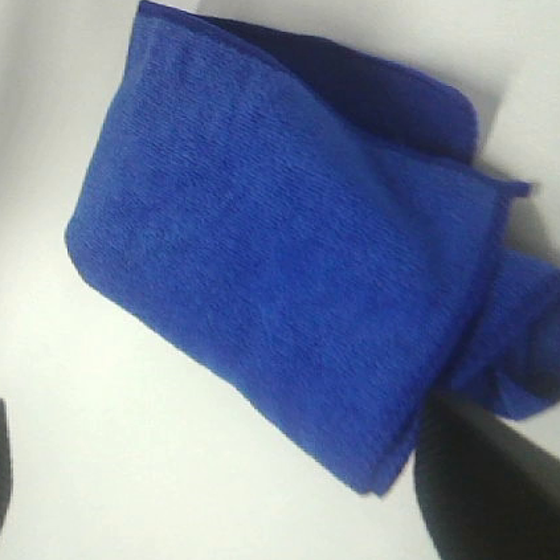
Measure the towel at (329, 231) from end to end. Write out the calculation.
Actual size: about 18.5 cm
Edges: (125, 73), (550, 403)
Size in pixels = sqrt((550 - 125)^2 + (403 - 73)^2) = 538 px
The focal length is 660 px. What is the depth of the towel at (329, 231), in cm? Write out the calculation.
Distance = focal length * actual size / size in pixels = 660 * 18.5 / 538 = 22.7 cm
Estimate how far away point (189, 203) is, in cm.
23.1
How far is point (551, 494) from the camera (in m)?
0.08
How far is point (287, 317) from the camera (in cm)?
21.3
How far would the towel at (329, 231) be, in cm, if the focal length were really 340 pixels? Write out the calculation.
Distance = focal length * actual size / size in pixels = 340 * 18.5 / 538 = 11.7 cm
